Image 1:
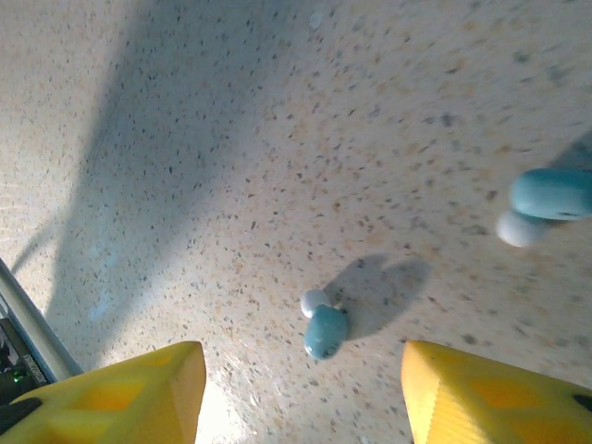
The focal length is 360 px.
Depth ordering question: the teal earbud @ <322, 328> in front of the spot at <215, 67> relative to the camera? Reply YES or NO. YES.
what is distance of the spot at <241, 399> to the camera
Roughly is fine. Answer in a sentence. From where the picture was taken, the spot at <241, 399> is about 186 mm away.
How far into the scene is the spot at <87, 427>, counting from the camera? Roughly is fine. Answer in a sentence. From the viewpoint of this photo, the spot at <87, 427> is 58 mm away.
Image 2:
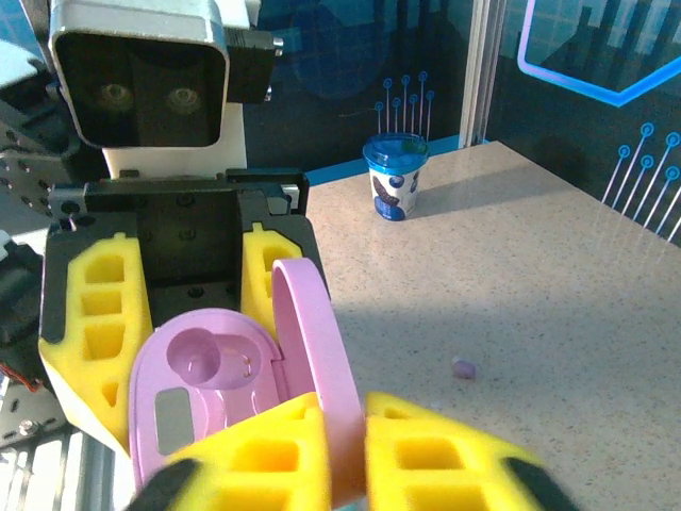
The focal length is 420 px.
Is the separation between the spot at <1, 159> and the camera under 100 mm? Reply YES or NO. NO.
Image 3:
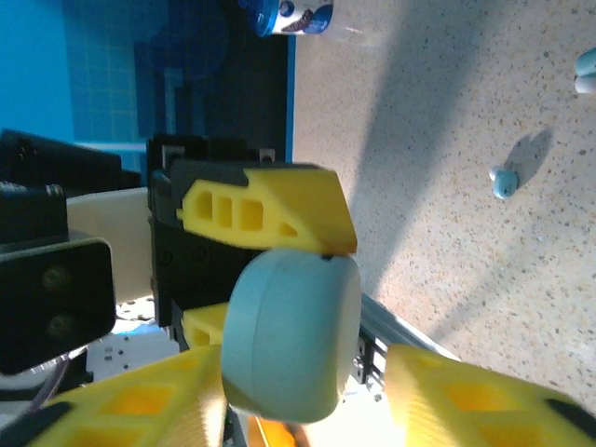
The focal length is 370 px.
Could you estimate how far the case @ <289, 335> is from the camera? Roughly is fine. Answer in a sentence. The distance between the lens and the case @ <289, 335> is 83 mm.
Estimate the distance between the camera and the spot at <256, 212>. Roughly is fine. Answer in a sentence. From the lens, the spot at <256, 212> is about 117 mm away.
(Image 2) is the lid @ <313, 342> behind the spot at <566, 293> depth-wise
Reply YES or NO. NO.
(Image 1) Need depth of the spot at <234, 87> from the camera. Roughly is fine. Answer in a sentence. Relative to the camera, the spot at <234, 87> sits at a depth of 181 mm.
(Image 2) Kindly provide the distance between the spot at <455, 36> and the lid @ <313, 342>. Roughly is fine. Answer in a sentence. The direct distance between the spot at <455, 36> and the lid @ <313, 342> works out to 831 mm.
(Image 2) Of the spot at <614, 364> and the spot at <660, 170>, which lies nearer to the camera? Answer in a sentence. Of the spot at <614, 364> and the spot at <660, 170>, nearest the camera position is the spot at <614, 364>.
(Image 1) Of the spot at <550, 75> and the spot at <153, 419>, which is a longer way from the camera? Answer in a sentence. Between the spot at <550, 75> and the spot at <153, 419>, the greater distance from the camera belongs to the spot at <550, 75>.
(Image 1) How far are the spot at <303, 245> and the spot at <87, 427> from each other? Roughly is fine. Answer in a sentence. The distance separating the spot at <303, 245> and the spot at <87, 427> is roughly 110 mm.
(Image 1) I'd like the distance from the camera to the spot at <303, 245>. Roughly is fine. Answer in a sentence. The distance from the camera to the spot at <303, 245> is 159 mm.
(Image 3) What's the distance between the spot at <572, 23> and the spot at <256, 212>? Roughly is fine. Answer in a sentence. The vector from the spot at <572, 23> to the spot at <256, 212> has a length of 255 mm.
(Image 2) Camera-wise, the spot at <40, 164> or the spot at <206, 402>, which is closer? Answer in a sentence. Of the spot at <40, 164> and the spot at <206, 402>, the one in front from the camera's view is the spot at <206, 402>.
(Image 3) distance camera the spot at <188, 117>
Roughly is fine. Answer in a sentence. The spot at <188, 117> lies at roughly 733 mm from the camera.
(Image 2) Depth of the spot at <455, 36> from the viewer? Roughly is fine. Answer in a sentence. From the look of it, the spot at <455, 36> is 764 mm from the camera.
